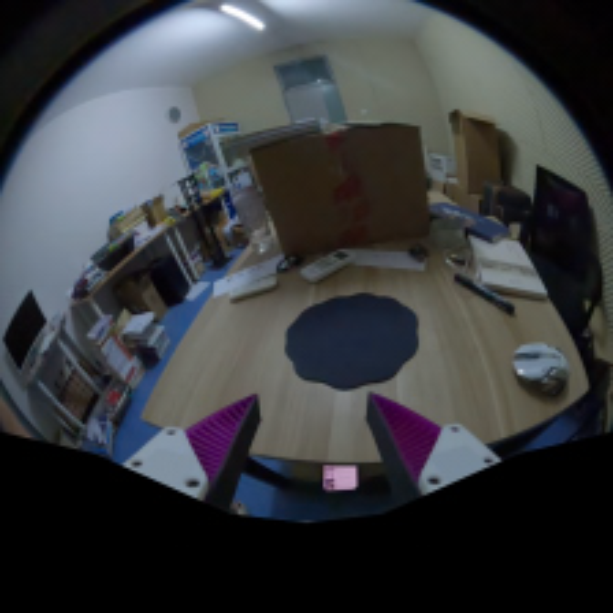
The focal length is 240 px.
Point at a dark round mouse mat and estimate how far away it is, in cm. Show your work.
Position in the image: (354, 337)
Edges: (285, 342), (417, 342)
Apparent size = 417 - 285 = 132 px
True size: about 21.1 cm
Distance from the camera = focal length * true size / apparent size = 240 * 21.1 / 132 = 38.4 cm
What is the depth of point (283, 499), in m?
0.726
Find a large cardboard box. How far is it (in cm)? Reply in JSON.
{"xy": [340, 187], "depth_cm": 51.8}
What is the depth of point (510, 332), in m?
0.280
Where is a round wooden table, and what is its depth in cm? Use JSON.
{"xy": [247, 370], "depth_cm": 36.8}
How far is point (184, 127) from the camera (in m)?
2.671
